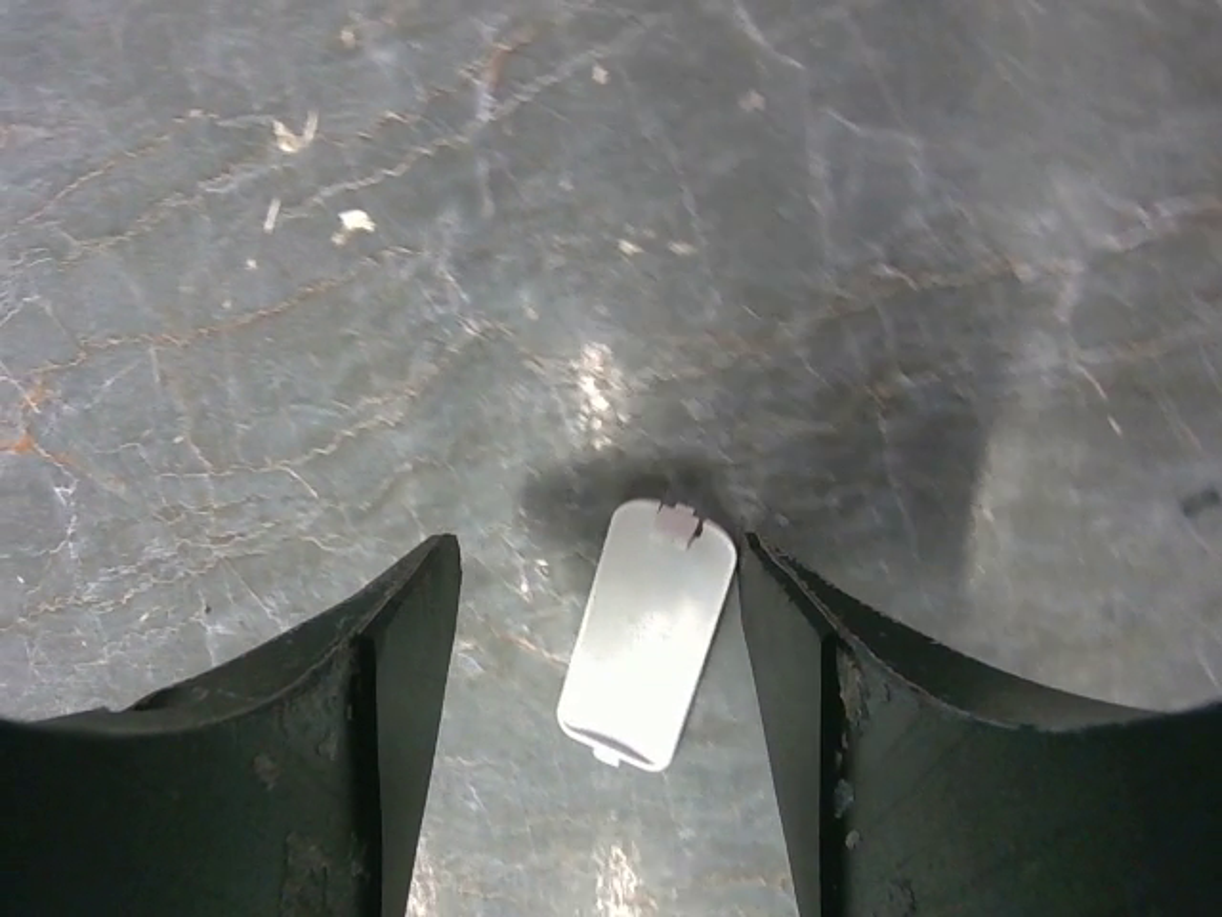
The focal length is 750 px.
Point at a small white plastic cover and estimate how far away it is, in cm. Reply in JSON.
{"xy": [663, 574], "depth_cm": 16.0}
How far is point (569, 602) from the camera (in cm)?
16.9
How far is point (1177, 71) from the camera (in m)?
0.115
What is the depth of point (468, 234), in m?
0.158
